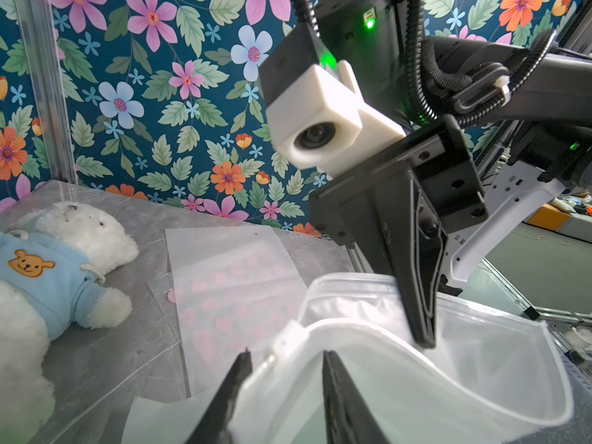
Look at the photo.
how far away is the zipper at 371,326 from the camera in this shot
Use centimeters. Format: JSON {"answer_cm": 9.8}
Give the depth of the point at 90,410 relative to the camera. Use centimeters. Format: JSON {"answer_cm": 26.8}
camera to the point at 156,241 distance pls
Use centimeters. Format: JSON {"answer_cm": 49.2}
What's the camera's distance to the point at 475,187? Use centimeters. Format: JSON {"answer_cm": 15.0}
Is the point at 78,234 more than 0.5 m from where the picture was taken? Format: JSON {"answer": false}
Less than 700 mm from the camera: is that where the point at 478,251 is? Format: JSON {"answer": true}
